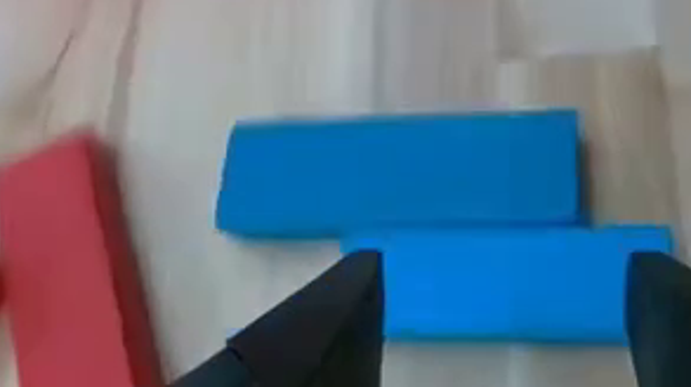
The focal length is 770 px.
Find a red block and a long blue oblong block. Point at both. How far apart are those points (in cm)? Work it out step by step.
Red block: at (81, 326), depth: about 18.5 cm
Long blue oblong block: at (524, 286), depth: about 17.0 cm
Difference in the image plane: about 10.7 cm
Depth difference = 18.5 - 17.0 = 1.5 cm
Straight-line distance = sqrt(difference in the image plane^2 + depth difference^2) = sqrt(10.7^2 + 1.5^2) = 10.8 cm
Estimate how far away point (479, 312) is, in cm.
16.9
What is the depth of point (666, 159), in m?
0.192
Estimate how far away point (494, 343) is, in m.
0.180
